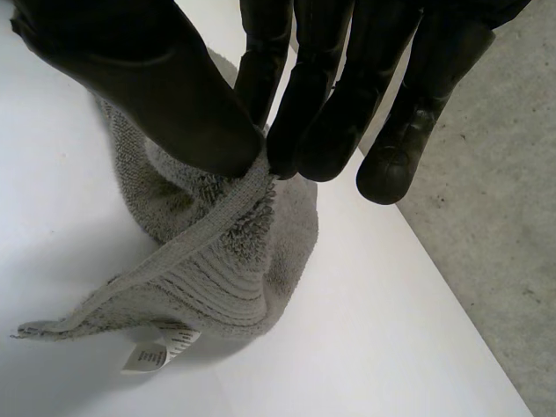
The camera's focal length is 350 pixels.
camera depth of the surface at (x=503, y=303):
60.4 cm
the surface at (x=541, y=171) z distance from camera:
55.4 cm
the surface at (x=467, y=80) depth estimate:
60.1 cm
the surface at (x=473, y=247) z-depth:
62.3 cm
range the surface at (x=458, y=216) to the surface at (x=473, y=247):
6.0 cm
